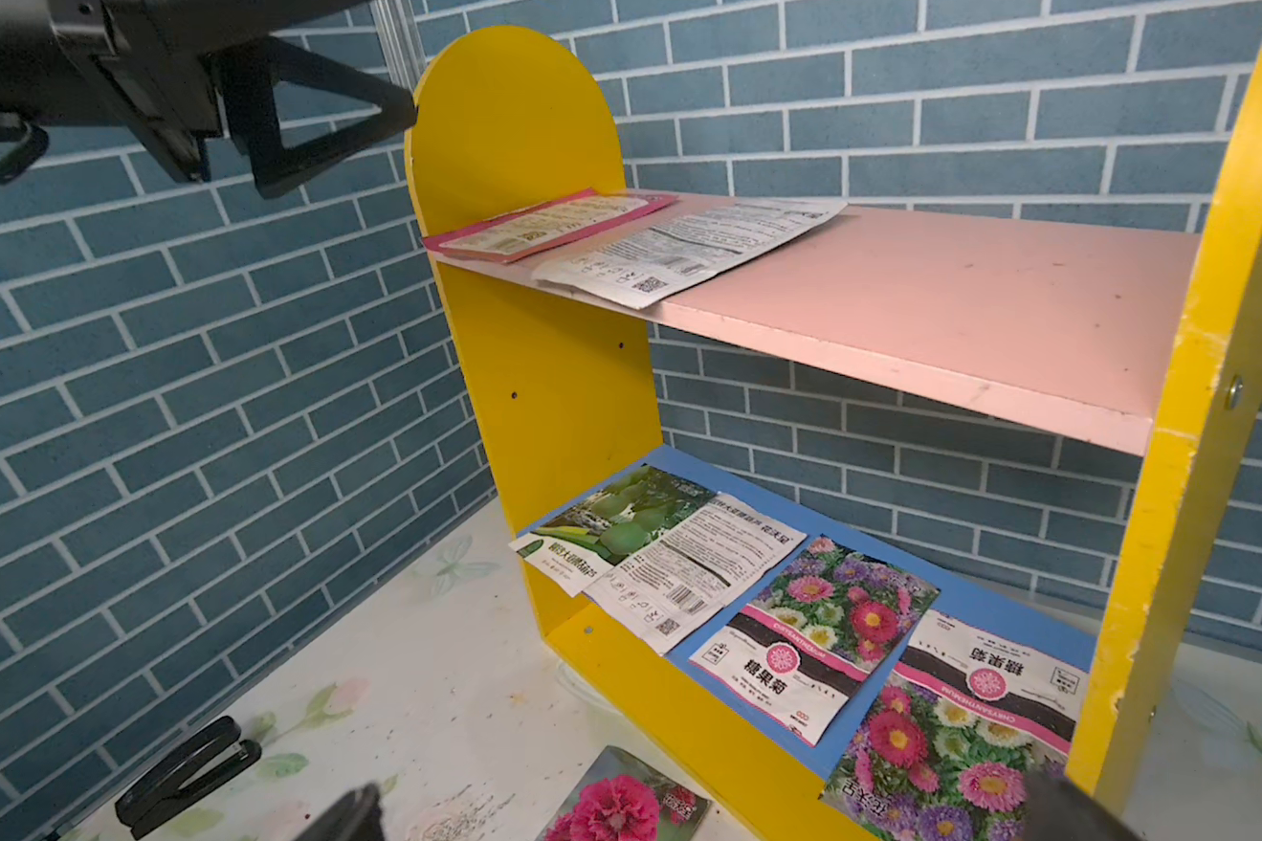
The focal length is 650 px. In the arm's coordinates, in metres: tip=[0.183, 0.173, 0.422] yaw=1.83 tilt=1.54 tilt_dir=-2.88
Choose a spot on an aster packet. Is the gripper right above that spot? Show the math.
Aster packet: at (814, 638)
Going straight down, the gripper lands: below the image
Gap right in the image ~ 0.065 m
Gap up in the image ~ 0.303 m
Image right, in the arm's axes = (cos(yaw), sin(yaw)) = (cos(1.83), sin(1.83)) = (-0.256, 0.967)
Image up, in the arm's axes = (-sin(yaw), cos(yaw)) = (-0.967, -0.256)
Move = gap right * image right + gap up * image up = 0.065 * (-0.256, 0.967) + 0.303 * (-0.967, -0.256) = (-0.310, -0.015) m
Goal = tip + move = (0.183, 0.173) + (-0.310, -0.015) = (-0.127, 0.158) m
Length of the move = sqrt((-0.310)**2 + (-0.015)**2) = 0.310 m
Lined up (within 0.02 m)? 0.310 >= 0.02, so no
